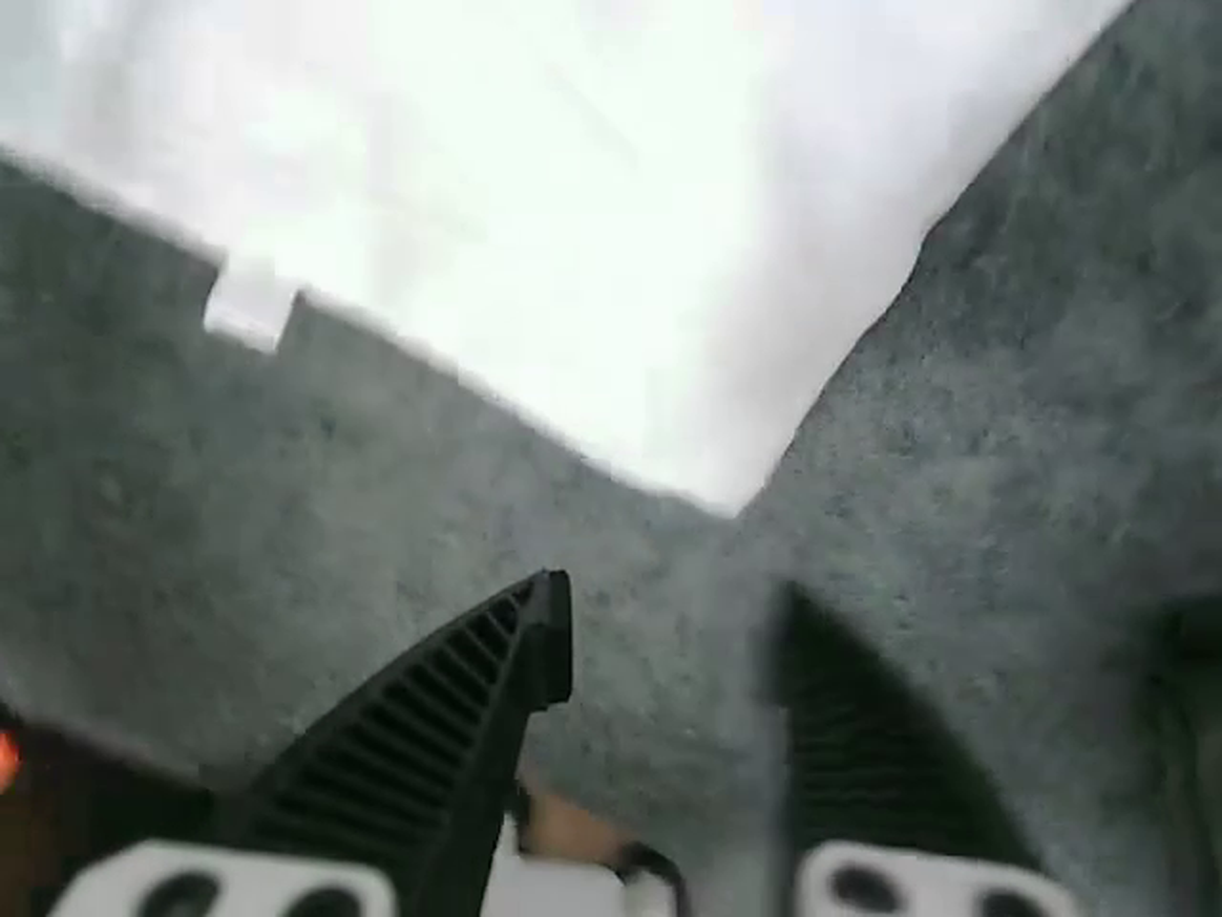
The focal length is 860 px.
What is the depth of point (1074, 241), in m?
0.19
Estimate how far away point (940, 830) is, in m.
0.08
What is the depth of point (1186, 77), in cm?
17.3
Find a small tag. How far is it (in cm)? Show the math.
Position in the image: (249, 306)
Opposite edges: (212, 289), (287, 317)
Size in pixels = √((287 - 212)² + (317 - 289)²) = 80 px
True size ≈ 1.7 cm
Distance from the camera = focal length · true size / size in pixels = 860 · 1.7 / 80 = 18.3 cm
